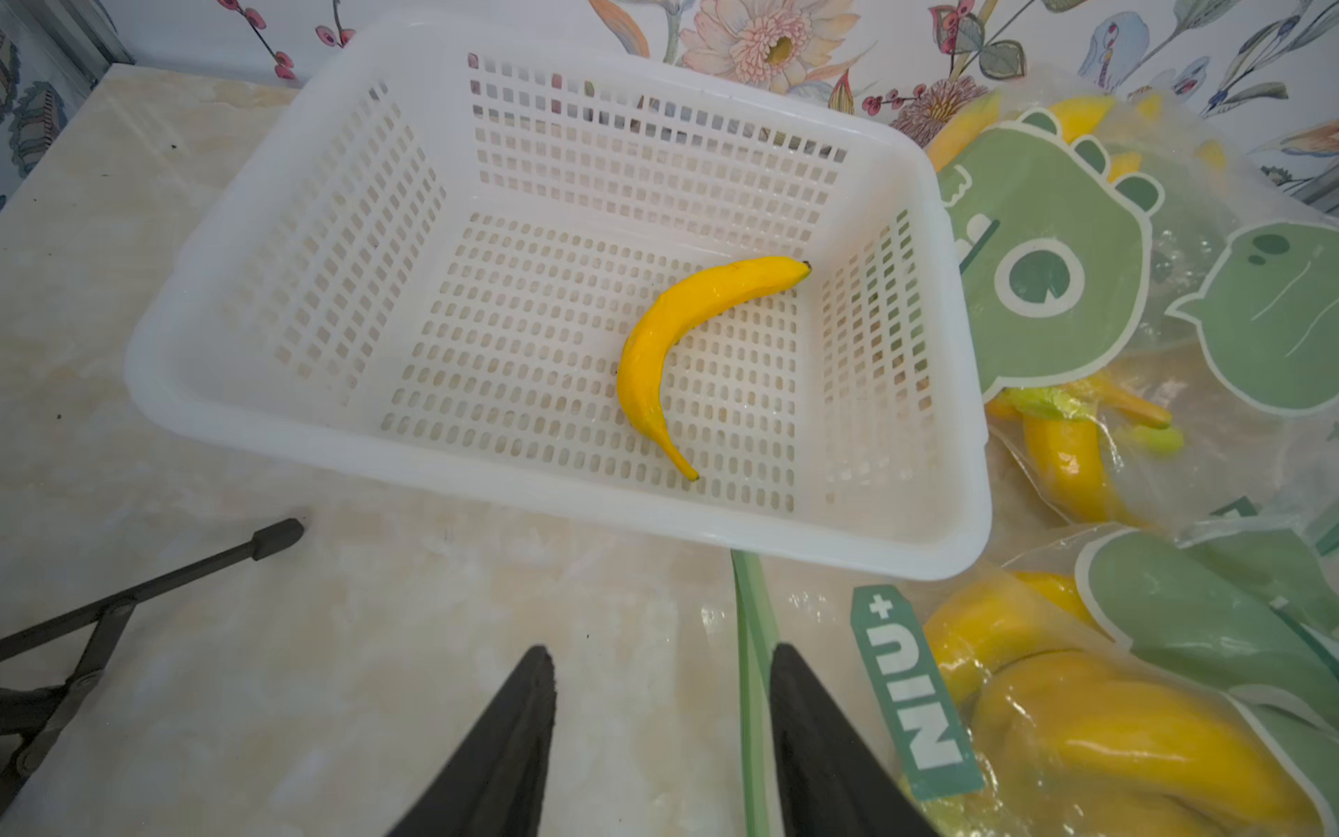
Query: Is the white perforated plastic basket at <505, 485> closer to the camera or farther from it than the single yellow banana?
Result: Closer.
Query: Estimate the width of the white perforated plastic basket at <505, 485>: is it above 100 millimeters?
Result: Yes.
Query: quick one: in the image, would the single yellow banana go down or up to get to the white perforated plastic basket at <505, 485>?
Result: Down.
